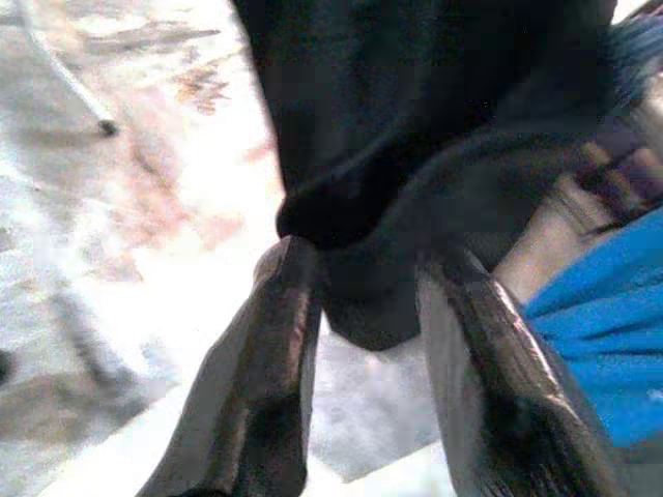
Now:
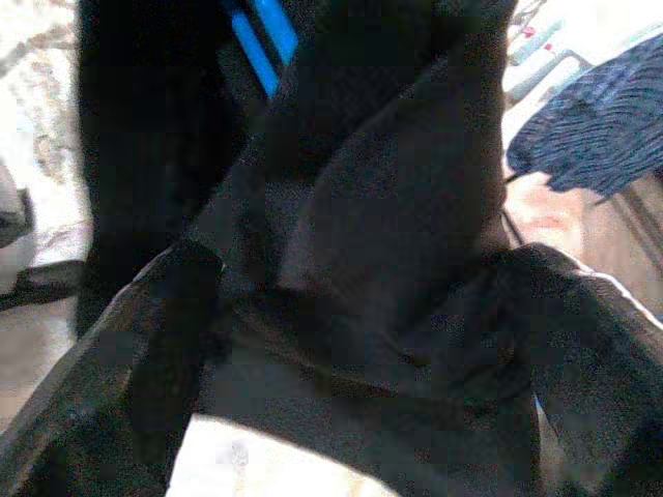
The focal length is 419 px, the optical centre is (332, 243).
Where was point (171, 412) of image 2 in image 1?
on the gripper
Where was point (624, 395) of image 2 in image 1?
on the gripper
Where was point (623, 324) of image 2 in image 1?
on the gripper
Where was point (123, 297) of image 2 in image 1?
on the gripper
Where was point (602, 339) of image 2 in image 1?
on the gripper
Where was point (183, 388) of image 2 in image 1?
on the gripper
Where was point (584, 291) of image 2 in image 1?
on the gripper
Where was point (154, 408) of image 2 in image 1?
on the gripper
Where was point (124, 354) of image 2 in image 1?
on the gripper
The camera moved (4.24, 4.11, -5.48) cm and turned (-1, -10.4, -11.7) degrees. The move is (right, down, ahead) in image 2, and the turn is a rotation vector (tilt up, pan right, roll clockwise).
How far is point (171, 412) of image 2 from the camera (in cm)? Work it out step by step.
Match in image 1: it moves with the camera, so can't triangulate
Estimated depth ≈ 7.3 cm
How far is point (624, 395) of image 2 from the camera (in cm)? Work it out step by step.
Match in image 1: it moves with the camera, so can't triangulate
Estimated depth ≈ 5.8 cm
